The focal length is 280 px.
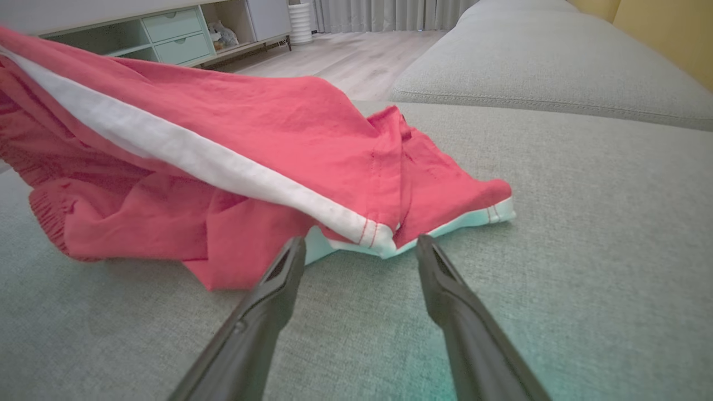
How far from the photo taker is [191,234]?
0.147m

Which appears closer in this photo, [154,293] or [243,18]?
[154,293]

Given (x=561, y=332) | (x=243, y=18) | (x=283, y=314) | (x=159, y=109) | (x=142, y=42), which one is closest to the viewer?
(x=283, y=314)

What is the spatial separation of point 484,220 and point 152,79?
0.260 m

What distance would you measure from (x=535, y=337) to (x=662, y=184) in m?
0.158

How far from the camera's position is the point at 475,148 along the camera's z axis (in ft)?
0.715

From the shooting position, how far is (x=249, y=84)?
229 mm

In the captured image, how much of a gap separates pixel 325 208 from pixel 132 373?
0.119 m

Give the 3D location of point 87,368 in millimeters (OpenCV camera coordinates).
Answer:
(-133, 72, 128)

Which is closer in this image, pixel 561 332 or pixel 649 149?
pixel 561 332

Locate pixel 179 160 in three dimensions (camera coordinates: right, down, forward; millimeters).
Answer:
(-83, -29, 127)

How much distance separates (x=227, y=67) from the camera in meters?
2.394

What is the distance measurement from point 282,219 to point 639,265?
0.571ft

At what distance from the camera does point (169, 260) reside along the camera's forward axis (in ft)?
0.539

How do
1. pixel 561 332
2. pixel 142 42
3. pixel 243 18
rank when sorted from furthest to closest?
1. pixel 243 18
2. pixel 142 42
3. pixel 561 332

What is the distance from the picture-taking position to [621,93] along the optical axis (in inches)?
15.62

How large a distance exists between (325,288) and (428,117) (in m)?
0.219

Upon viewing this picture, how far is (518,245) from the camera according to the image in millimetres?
142

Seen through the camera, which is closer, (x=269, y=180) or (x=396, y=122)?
(x=269, y=180)

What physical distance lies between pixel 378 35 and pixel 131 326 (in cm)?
351.8

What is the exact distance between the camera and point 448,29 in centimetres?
293.9

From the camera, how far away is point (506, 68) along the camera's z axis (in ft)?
1.581

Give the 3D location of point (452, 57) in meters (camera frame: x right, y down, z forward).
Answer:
(0.195, -0.339, 0.558)
